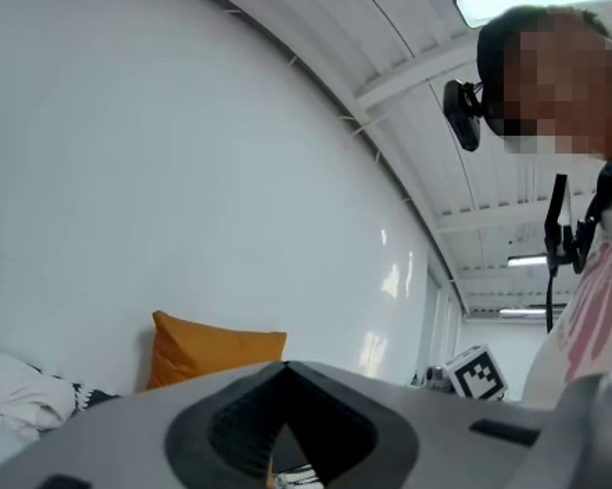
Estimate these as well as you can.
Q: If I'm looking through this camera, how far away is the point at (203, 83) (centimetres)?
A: about 77.4 cm
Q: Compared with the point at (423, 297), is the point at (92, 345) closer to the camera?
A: yes
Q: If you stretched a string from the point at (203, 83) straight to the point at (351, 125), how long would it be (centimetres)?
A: about 123.2 cm
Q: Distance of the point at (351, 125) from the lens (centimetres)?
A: about 164.3 cm
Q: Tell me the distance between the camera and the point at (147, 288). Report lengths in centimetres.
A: about 54.6 cm
